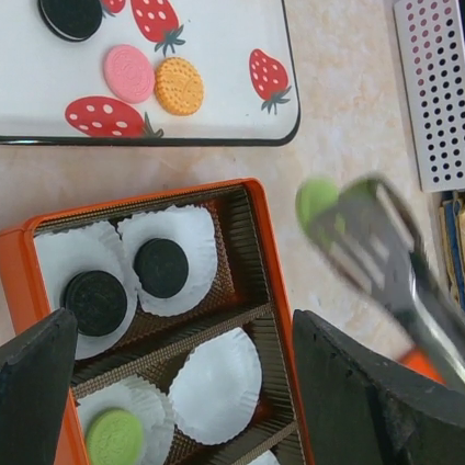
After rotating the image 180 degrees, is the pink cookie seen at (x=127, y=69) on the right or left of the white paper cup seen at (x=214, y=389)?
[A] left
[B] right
B
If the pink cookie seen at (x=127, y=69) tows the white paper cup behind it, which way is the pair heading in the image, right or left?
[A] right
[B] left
B
